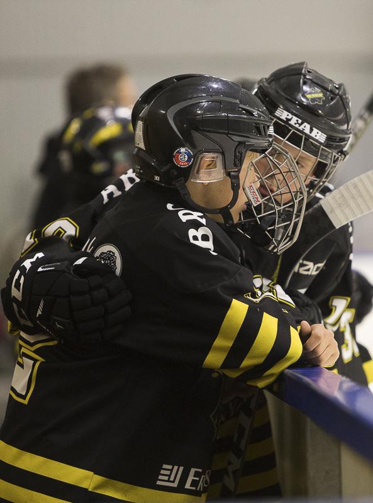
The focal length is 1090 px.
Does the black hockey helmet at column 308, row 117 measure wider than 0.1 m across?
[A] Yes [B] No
A
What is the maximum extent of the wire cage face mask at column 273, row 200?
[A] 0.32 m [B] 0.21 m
B
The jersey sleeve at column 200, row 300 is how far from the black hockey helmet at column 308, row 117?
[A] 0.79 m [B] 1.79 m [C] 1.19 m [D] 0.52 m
D
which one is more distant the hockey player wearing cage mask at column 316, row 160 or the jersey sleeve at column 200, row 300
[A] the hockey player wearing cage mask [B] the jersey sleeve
A
